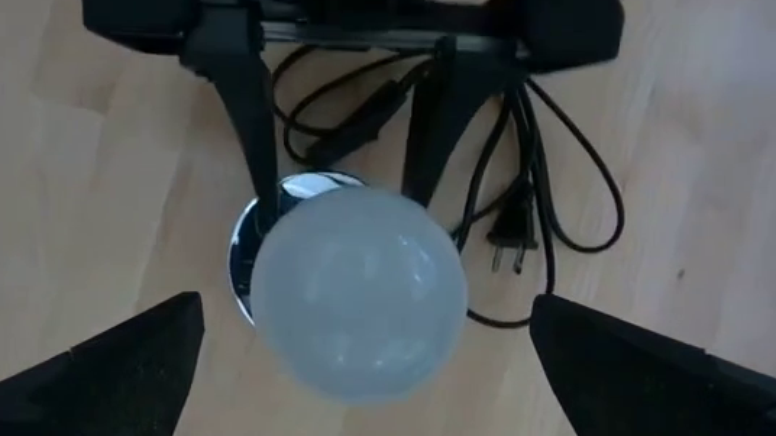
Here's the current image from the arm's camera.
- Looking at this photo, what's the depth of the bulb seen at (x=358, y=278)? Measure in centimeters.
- 12.1 cm
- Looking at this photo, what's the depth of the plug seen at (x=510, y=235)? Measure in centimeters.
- 26.8 cm
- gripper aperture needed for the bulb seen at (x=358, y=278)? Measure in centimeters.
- 5.6 cm
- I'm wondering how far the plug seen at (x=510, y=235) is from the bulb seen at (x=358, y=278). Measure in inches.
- 7.0 in
